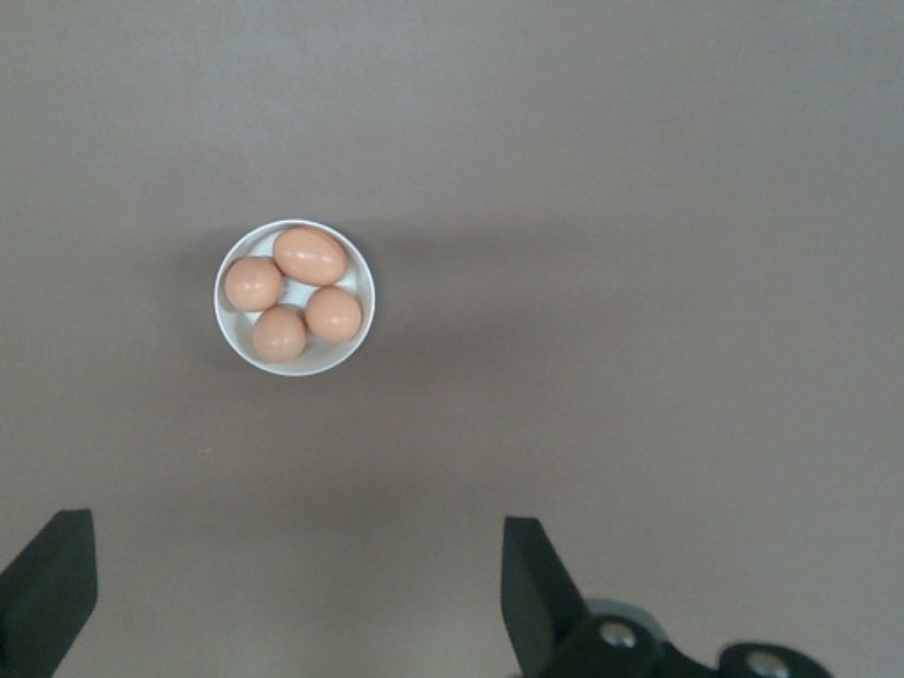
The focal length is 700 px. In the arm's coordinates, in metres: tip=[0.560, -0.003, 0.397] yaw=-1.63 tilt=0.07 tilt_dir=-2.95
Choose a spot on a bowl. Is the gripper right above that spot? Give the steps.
Bowl: at (323, 356)
Going straight down, the gripper lands at: (323, 272)
Gap right in the image ≈ -0.001 m
Gap up in the image ≈ -0.065 m
Image right, in the arm's axes = (cos(yaw), sin(yaw)) = (cos(-1.63), sin(-1.63)) = (-0.059, -0.998)
Image up, in the arm's axes = (-sin(yaw), cos(yaw)) = (0.998, -0.059)
Move = gap right × image right + gap up × image up = -0.001 × (-0.059, -0.998) + (-0.065) × (0.998, -0.059) = (-0.065, 0.005) m
New position = tip + move = (0.560, -0.003) + (-0.065, 0.005) = (0.495, 0.002) m
Length of the move = √((-0.065)² + 0.005²) = 0.065 m
Lined up (within 0.02 m)? 0.065 ≥ 0.02, so no
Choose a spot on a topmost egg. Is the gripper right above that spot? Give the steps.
Topmost egg: at (307, 253)
Going straight down, the gripper lands at: (323, 272)
Gap right in the image ≈ -0.011 m
Gap up in the image ≈ 0.014 m
Image right, in the arm's axes = (cos(yaw), sin(yaw)) = (cos(-1.63), sin(-1.63)) = (-0.059, -0.998)
Image up, in the arm's axes = (-sin(yaw), cos(yaw)) = (0.998, -0.059)
Move = gap right × image right + gap up × image up = -0.011 × (-0.059, -0.998) + 0.014 × (0.998, -0.059) = (0.015, 0.010) m
New position = tip + move = (0.560, -0.003) + (0.015, 0.010) = (0.575, 0.007) m
Length of the move = √(0.015² + 0.010²) = 0.018 m
Lined up (within 0.02 m)? 0.018 < 0.02, so yes
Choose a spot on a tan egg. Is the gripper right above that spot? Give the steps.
Tan egg: at (332, 307)
Going straight down, the gripper lands at: (323, 272)
Gap right in the image ≈ 0.007 m
Gap up in the image ≈ -0.026 m
Image right, in the arm's axes = (cos(yaw), sin(yaw)) = (cos(-1.63), sin(-1.63)) = (-0.059, -0.998)
Image up, in the arm's axes = (-sin(yaw), cos(yaw)) = (0.998, -0.059)
Move = gap right × image right + gap up × image up = 0.007 × (-0.059, -0.998) + (-0.026) × (0.998, -0.059) = (-0.026, -0.005) m
New position = tip + move = (0.560, -0.003) + (-0.026, -0.005) = (0.534, -0.008) m
Length of the move = √((-0.026)² + (-0.005)²) = 0.026 m
Lined up (within 0.02 m)? 0.026 ≥ 0.02, so no
